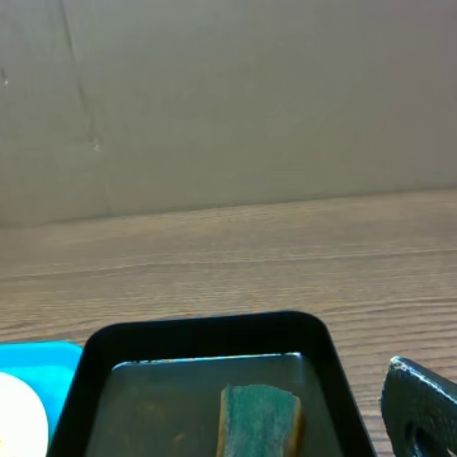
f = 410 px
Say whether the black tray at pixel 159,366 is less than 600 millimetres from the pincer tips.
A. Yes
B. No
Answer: A.
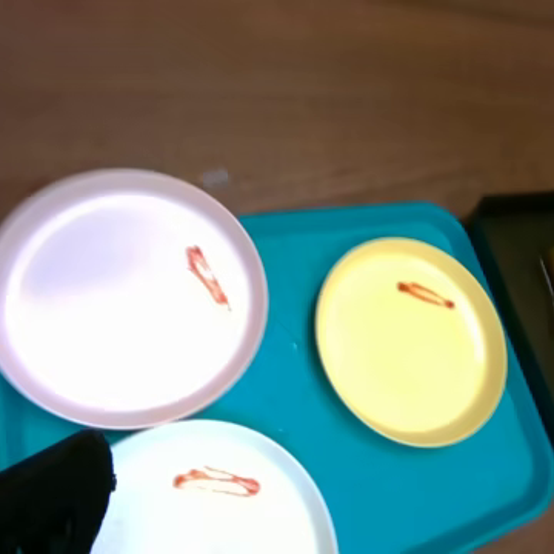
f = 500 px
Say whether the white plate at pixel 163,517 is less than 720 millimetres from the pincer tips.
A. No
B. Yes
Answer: B.
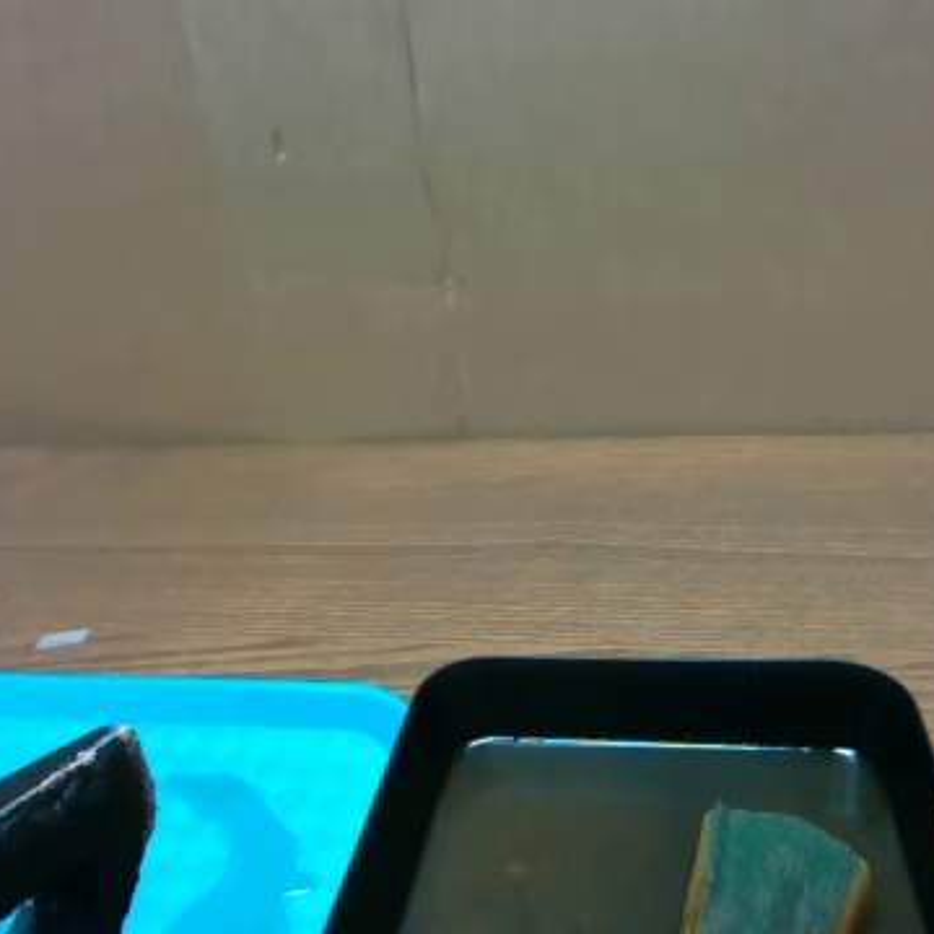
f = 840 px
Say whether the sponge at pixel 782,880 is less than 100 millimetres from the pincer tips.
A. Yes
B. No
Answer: B.
